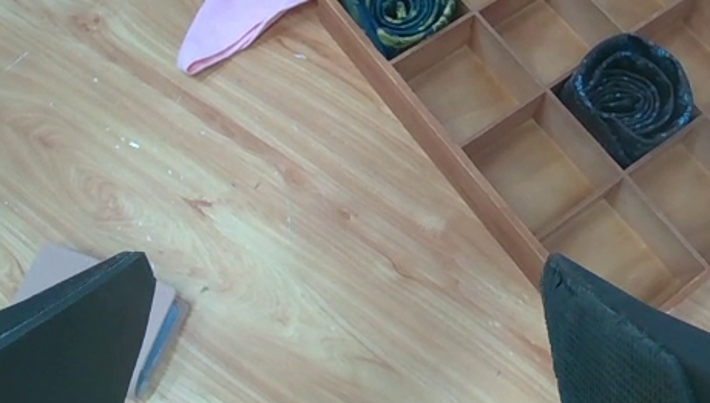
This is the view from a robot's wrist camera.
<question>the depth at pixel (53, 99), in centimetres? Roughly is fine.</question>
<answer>54 centimetres.</answer>
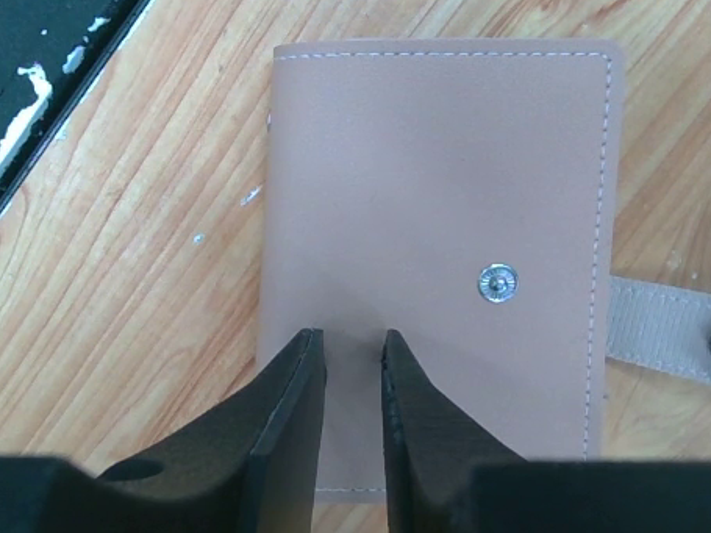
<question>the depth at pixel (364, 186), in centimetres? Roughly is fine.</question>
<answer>15 centimetres.</answer>
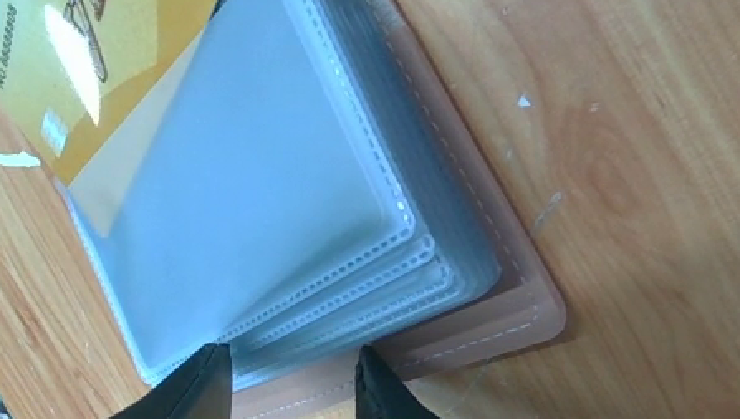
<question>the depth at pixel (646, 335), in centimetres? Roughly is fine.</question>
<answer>12 centimetres.</answer>
